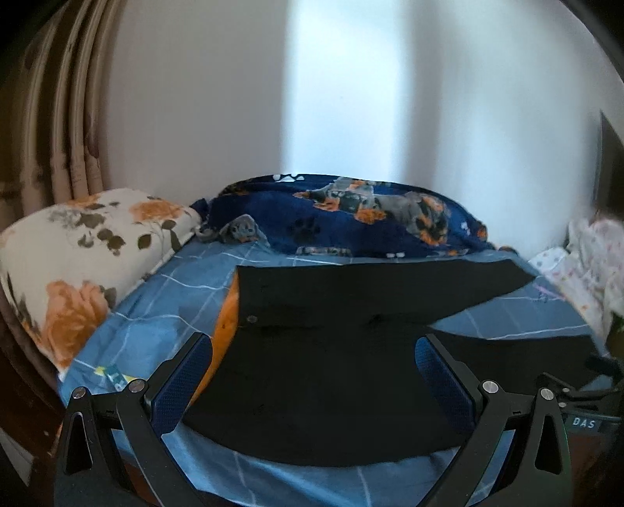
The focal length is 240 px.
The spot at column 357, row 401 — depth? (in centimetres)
24.6 cm

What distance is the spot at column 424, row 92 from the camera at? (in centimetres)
55.6 cm

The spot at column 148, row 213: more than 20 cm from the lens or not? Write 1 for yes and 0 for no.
1

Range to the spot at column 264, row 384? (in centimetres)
26.4 cm

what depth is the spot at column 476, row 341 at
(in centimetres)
32.4 cm

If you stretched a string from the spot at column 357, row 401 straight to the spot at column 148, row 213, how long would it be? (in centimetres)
69.1 cm

